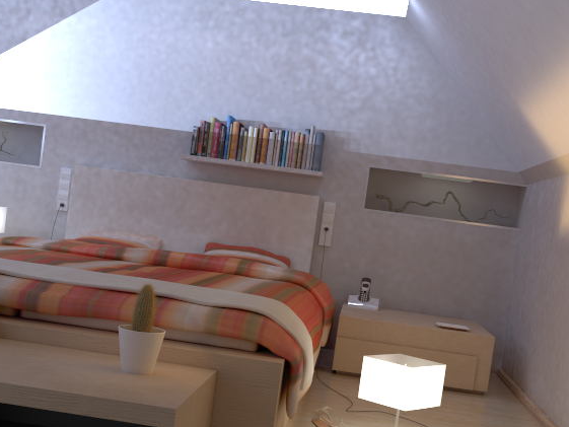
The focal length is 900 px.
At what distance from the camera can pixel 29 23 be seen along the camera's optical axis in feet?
20.1

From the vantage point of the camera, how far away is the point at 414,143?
232 inches

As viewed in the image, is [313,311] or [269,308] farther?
[313,311]

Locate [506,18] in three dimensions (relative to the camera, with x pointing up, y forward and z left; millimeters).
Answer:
(819, 3871, -938)

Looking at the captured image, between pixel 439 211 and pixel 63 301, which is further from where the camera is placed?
pixel 439 211

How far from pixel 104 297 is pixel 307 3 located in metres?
3.39

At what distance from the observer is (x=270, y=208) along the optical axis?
5858 mm

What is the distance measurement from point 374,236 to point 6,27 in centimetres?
285

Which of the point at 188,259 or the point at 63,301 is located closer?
the point at 63,301

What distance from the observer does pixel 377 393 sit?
11.3ft

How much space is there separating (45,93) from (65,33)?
42 cm

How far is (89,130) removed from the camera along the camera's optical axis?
6.09 meters

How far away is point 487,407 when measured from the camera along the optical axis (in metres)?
4.56

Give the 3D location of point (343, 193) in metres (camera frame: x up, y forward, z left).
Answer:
(0.13, 5.92, -0.39)

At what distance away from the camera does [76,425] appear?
2868 millimetres

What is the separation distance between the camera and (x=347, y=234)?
19.4 ft

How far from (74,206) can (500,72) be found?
2.93m

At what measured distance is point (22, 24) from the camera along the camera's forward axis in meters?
6.14

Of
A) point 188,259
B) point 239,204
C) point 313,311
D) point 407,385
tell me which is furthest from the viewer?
point 239,204

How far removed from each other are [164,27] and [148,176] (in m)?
1.00

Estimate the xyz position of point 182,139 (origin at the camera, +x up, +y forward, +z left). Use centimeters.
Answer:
(49, 602, 68)

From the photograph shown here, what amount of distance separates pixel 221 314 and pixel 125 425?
493 millimetres

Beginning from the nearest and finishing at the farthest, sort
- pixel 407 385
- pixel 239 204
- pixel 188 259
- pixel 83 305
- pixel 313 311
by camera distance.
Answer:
pixel 83 305 → pixel 407 385 → pixel 313 311 → pixel 188 259 → pixel 239 204
